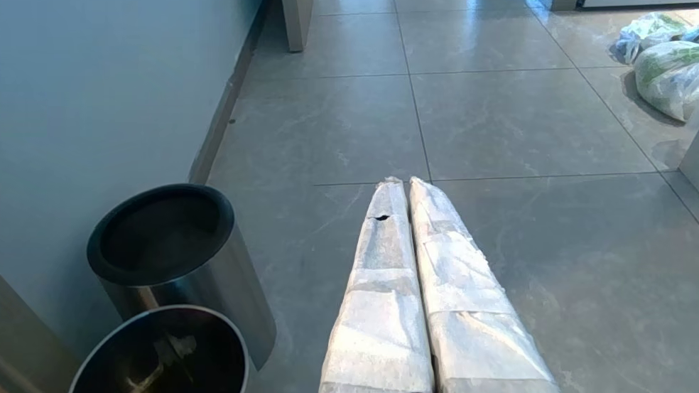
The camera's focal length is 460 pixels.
between the steel bin near (160, 381) and pixel (89, 320) which is further from camera Answer: Pixel (89, 320)
From where the camera is, is pixel (612, 315) the more distant one compared to pixel (193, 277)? Answer yes or no. Answer: Yes
Can you see whether pixel (525, 115) or pixel (42, 212) is farther from the camera? Answer: Pixel (525, 115)
Please report the distance between the lens and pixel (630, 79). No need to be exact. Answer: 153 cm
Quick one: depth of pixel (380, 138)? No need to be exact. Answer: 134 cm
